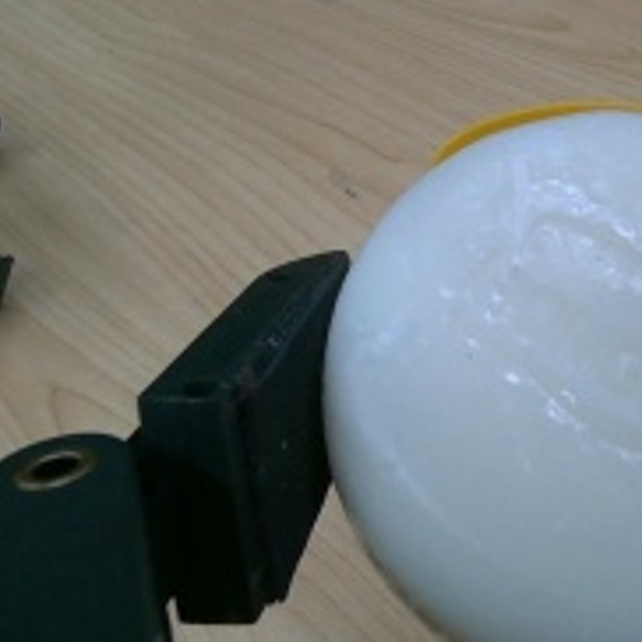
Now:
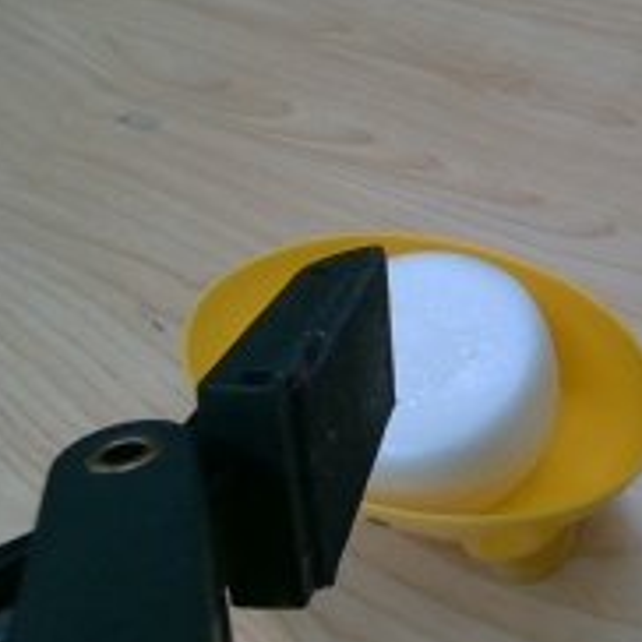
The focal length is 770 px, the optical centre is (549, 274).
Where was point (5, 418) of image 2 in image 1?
[202, 268]
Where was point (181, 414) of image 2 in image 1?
hidden
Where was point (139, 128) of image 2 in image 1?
[321, 0]
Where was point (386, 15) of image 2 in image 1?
out of view
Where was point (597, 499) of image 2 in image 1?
out of view
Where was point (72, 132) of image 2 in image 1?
out of view
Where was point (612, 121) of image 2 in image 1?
out of view
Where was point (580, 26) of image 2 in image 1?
out of view
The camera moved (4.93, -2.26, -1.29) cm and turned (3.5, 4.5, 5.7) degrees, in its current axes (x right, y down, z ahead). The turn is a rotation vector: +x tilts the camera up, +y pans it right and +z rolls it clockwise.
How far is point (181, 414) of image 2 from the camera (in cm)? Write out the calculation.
Match in image 1: hidden, so can't triangulate
Depth by eye ≈ 24.7 cm
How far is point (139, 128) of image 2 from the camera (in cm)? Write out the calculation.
Match in image 1: (321, 0)
Lens distortion: small
Corrected for the turn = (321, 0) rotated by (-3.5, -4.5, -5.7) degrees = (234, 72)
Parallax in x = 234 − 139 = 95 px
Pixels from centre = 234 − 549 = -315 px
Depth = (focal length × move right − pixels from centre × move ahead) ÷ parallax = (770 × 4.93 − (-315) × (-1.29)) ÷ 95 = (3796.1 − 406.35) ÷ 95 = 3389.75 ÷ 95 = 35.7 cm
